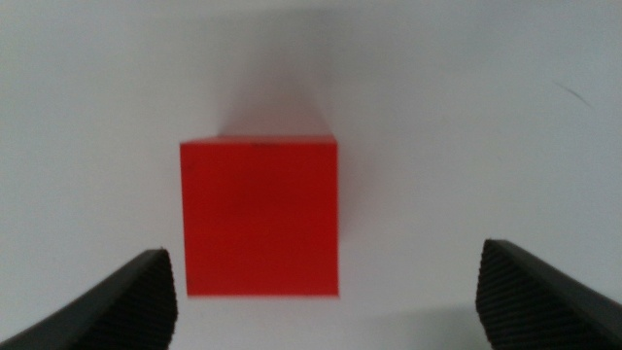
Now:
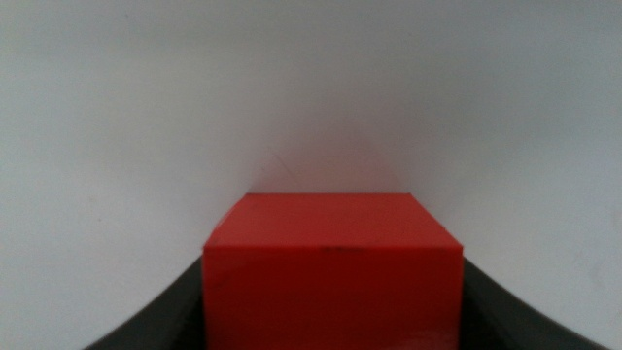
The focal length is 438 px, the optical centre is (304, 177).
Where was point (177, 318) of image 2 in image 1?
on the gripper
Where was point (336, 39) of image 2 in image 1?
out of view
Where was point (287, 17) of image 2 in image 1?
out of view
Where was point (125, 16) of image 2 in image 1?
out of view
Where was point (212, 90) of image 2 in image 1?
out of view
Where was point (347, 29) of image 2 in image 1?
out of view
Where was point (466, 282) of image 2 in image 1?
on the gripper
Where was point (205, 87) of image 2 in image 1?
out of view
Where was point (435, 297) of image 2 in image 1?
on the gripper
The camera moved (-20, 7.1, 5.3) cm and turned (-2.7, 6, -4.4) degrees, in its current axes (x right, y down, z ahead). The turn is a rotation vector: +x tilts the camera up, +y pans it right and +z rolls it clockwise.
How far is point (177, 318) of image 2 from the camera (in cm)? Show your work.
Same point in image 1: it moves with the camera, so can't triangulate
Depth by eye ≈ 8.5 cm
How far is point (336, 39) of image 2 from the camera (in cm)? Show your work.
Same point in image 1: out of view, so can't triangulate
Depth by eye ≈ 12.0 cm
